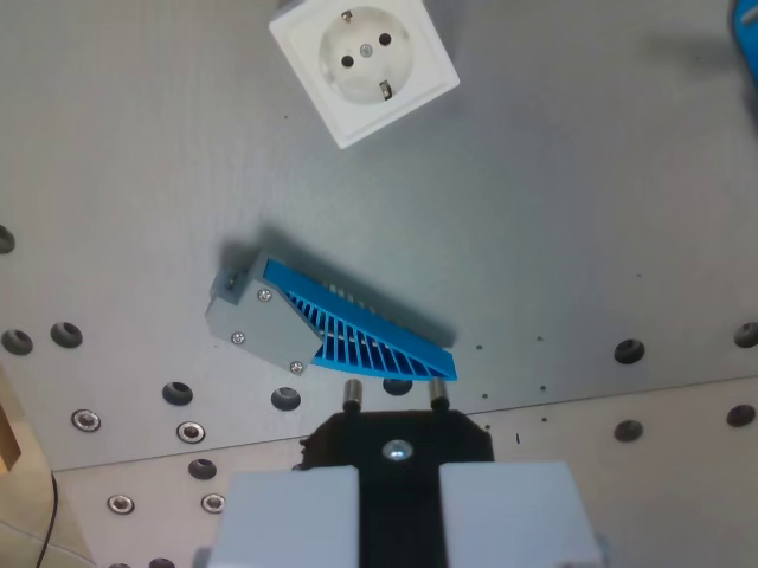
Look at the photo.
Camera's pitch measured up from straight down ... 27°
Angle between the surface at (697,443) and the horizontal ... 0°
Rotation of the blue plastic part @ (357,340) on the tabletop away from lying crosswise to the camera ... 33°
